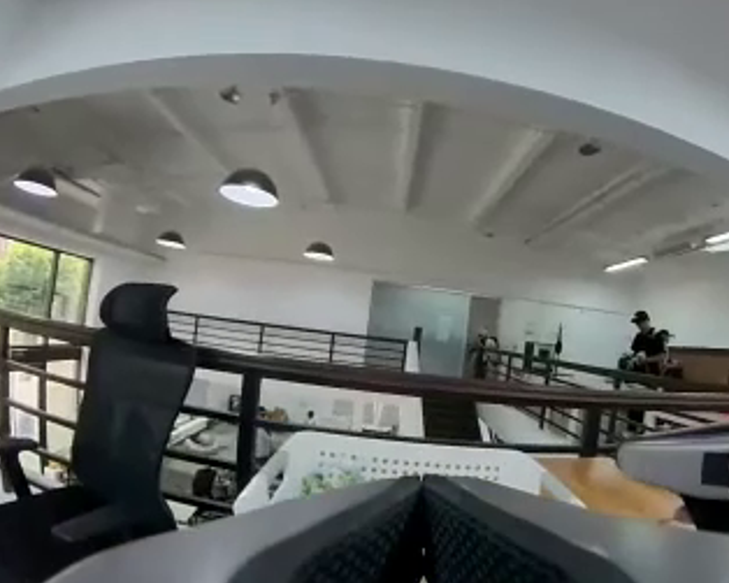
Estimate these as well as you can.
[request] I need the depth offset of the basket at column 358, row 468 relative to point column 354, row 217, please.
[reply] -6.62 metres
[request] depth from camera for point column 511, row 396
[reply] 1.10 metres
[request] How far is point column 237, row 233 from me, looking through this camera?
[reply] 7.12 metres
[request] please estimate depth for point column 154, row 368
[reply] 0.98 metres
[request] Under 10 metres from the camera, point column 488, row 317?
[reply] yes
